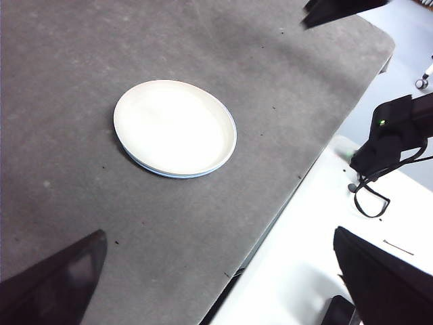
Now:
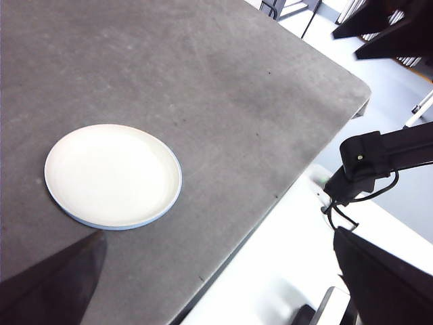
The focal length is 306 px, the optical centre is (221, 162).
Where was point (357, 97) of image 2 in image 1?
[380, 52]
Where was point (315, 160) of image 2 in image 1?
[338, 131]
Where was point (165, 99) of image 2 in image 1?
[170, 76]
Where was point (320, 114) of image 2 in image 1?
[341, 76]
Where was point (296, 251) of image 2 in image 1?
[325, 236]
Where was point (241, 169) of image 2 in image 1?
[260, 150]
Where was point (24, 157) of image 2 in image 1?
[27, 159]
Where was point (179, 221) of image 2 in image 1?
[199, 215]
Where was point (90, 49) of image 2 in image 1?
[82, 25]
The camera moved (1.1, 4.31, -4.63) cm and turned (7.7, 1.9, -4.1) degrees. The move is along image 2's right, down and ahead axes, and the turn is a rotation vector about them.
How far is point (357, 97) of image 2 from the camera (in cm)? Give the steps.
In image 1: (380, 52)
Lens distortion: small
Corrected for the turn = (380, 52) rotated by (-7.7, -1.9, 4.1) degrees = (368, 108)
Parallax in x = 368 - 357 = 11 px
Pixels from centre = 368 - 221 = 147 px
Depth = (focal length * move right - pixels from centre * move ahead) / parallax = (306 * 1.1 - 147 * (-4.63)) / 11 = (336.6 - (-680.61)) / 11 = 1017.21 / 11 = 92.5 cm
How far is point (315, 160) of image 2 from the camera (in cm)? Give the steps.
In image 1: (338, 131)
Lens distortion: small
Corrected for the turn = (338, 131) rotated by (-7.7, -1.9, 4.1) degrees = (327, 180)
Parallax in y = 180 - 160 = 20 px
Pixels from centre = 180 - 162 = 18 px
Depth = (focal length * move down - pixels from centre * move ahead) / parallax = (306 * 4.31 - 18 * (-4.63)) / 20 = (1318.86 - (-83.34)) / 20 = 1402.2 / 20 = 70.1 cm
